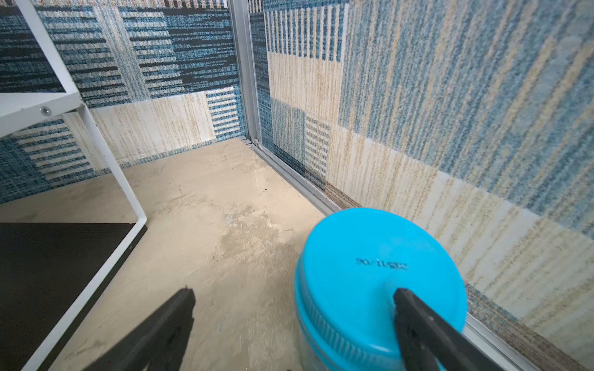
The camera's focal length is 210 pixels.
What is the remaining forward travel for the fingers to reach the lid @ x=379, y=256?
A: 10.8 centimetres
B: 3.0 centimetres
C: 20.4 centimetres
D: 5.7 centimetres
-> B
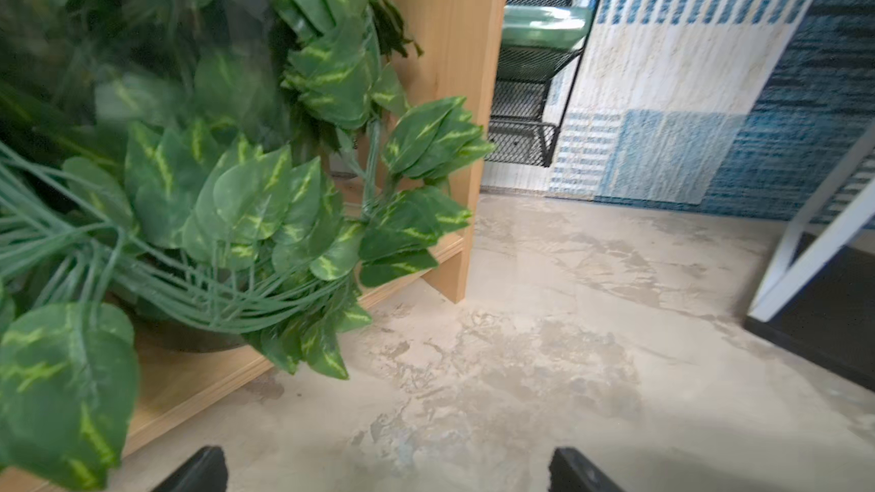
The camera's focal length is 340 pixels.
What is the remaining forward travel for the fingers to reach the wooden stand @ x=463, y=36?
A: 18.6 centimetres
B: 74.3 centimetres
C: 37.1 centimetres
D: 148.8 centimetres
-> A
